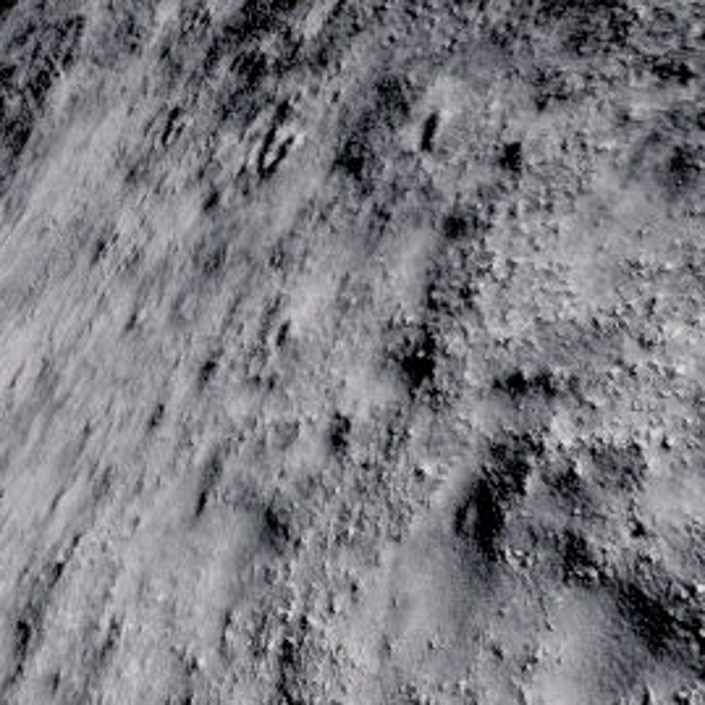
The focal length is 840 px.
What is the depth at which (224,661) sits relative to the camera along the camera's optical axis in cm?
716

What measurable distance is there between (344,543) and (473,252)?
144 inches

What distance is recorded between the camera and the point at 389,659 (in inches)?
237

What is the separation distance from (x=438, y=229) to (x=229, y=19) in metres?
19.8

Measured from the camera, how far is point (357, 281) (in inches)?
414

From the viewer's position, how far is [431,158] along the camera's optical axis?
456 inches

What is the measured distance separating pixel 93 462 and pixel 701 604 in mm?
9208

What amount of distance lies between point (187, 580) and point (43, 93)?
39360mm

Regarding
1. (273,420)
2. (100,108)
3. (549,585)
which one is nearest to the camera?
(549,585)

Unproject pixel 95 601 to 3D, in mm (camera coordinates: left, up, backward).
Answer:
(2922, -2845, -9272)

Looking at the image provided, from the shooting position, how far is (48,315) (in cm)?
1923

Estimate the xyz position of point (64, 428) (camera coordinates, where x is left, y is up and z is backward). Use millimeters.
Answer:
(4758, -1293, -13694)

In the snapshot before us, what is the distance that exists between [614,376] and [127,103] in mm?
26285

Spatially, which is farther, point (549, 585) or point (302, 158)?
point (302, 158)

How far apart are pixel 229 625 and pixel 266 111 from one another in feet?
44.2

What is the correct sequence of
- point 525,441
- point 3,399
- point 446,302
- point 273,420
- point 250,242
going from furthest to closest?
point 3,399 > point 250,242 > point 273,420 > point 446,302 > point 525,441

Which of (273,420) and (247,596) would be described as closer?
(247,596)

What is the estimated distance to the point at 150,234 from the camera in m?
18.1

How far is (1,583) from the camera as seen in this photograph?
36.8 ft

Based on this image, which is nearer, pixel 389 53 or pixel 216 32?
pixel 389 53

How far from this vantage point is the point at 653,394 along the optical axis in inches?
244

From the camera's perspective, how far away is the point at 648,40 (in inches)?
393

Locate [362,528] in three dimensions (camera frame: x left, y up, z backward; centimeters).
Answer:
(-8, -155, -722)
